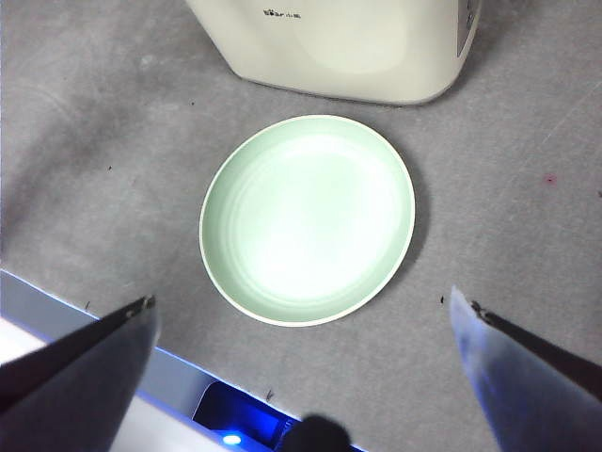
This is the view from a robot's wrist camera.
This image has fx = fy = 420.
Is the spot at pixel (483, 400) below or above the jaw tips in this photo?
below
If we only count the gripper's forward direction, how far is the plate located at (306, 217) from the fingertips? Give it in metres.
0.257 m
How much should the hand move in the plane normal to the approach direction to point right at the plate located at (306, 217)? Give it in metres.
left 0.001 m and down 0.064 m
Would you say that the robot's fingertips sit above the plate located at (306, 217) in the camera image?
no
